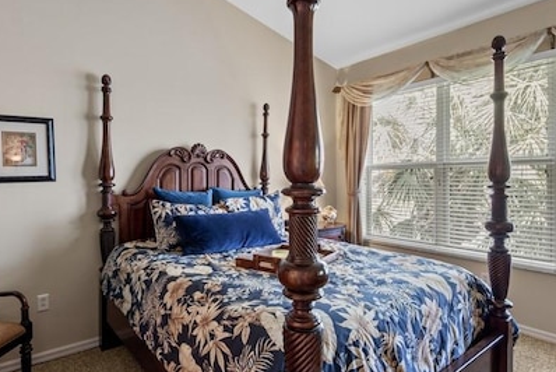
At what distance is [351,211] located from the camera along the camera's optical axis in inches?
161

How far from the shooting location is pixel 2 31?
2.27 metres

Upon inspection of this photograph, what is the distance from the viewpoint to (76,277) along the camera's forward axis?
261 centimetres

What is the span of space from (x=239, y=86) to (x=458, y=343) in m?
2.70

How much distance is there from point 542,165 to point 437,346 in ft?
6.50

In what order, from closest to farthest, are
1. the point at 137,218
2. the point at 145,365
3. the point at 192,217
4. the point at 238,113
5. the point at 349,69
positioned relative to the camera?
the point at 145,365
the point at 192,217
the point at 137,218
the point at 238,113
the point at 349,69

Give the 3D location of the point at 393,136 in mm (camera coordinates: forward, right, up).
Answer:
(3873, 1202, 524)

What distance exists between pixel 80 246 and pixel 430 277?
7.62ft

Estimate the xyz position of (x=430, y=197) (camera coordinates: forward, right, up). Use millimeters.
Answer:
(3559, 1460, -110)

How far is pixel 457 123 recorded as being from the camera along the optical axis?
3347 millimetres

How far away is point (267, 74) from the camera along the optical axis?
3692 millimetres

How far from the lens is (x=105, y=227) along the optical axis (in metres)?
2.66

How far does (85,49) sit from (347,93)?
260cm

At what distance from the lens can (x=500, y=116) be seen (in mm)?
1982

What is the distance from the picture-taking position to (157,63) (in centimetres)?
294

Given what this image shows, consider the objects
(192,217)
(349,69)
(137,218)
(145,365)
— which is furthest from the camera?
(349,69)

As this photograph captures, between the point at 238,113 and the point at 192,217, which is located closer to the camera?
the point at 192,217

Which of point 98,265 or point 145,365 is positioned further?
point 98,265

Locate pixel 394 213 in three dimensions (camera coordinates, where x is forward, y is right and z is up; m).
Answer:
(3.88, 1.21, -0.28)

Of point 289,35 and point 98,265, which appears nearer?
point 98,265

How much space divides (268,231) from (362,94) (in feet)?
6.73

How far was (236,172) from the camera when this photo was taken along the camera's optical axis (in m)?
3.42

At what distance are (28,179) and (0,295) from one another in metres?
0.75
